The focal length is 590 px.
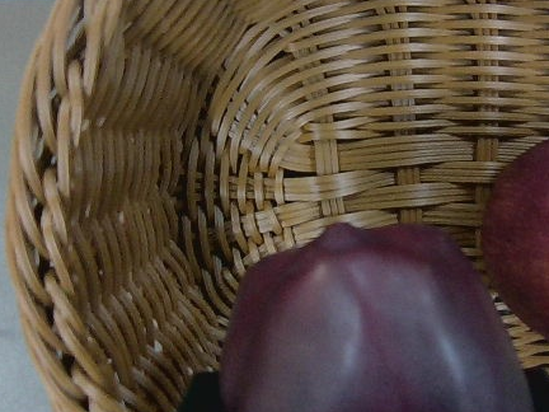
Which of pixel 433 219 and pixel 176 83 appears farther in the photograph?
pixel 433 219

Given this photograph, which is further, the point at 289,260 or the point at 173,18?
the point at 173,18

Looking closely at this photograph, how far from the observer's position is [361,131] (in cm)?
21.5

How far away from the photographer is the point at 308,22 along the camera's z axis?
0.206m

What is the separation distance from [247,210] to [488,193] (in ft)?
0.302

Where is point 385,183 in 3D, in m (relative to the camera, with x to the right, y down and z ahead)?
(0.042, -0.008, 0.221)

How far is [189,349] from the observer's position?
203 mm

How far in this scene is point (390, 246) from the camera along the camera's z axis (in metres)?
0.137

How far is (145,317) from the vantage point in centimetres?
18.7

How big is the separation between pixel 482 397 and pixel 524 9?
0.155 meters

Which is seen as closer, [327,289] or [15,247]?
[327,289]

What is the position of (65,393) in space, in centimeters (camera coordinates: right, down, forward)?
(-5.3, 4.8, 15.9)

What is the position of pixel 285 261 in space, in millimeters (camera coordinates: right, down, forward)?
(3, 13, 144)

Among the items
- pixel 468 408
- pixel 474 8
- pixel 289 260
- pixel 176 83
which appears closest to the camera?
pixel 468 408

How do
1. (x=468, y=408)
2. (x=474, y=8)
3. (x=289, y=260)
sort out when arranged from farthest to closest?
(x=474, y=8)
(x=289, y=260)
(x=468, y=408)

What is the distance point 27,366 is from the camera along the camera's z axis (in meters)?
0.230

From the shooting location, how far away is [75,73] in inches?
5.76

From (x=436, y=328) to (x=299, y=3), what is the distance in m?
0.129

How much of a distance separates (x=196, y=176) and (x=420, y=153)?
0.083 meters

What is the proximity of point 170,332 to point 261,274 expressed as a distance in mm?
61

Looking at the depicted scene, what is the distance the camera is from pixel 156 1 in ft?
0.518

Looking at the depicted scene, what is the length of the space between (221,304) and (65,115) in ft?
0.328

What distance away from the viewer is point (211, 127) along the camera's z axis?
0.211 m
